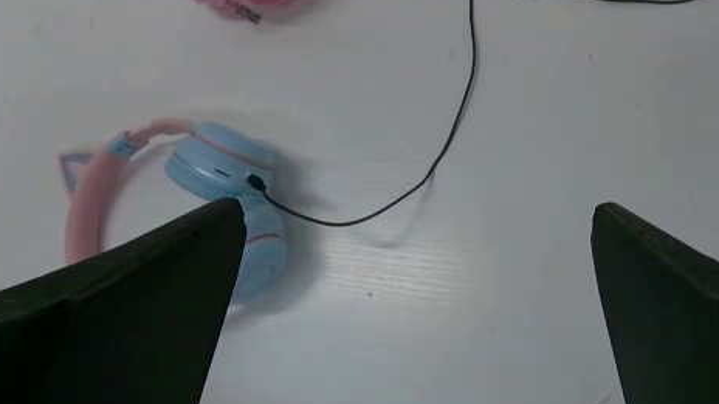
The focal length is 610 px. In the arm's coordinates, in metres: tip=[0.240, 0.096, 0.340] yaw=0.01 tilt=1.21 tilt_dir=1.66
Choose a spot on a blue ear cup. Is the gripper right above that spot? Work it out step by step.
Blue ear cup: at (213, 163)
Spot straight below the gripper: (532, 300)
Error right in the picture ≈ -0.225 m
Error up in the picture ≈ 0.097 m
Picture right, in the arm's axes = (cos(yaw), sin(yaw)) = (cos(0.01), sin(0.01)) = (1.000, 0.010)
Picture up, in the arm's axes = (-sin(yaw), cos(yaw)) = (-0.010, 1.000)
Move = error right × picture right + error up × picture up = -0.225 × (1.000, 0.010) + 0.097 × (-0.010, 1.000) = (-0.226, 0.095) m
New position = tip + move = (0.240, 0.096) + (-0.226, 0.095) = (0.014, 0.191) m
Distance to move = √((-0.226)² + 0.095²) = 0.245 m
Lined up (within 0.02 m)? 0.245 ≥ 0.02, so no
